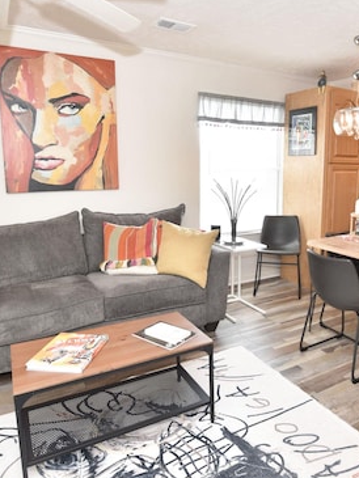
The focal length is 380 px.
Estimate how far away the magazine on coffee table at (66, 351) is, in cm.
178.6
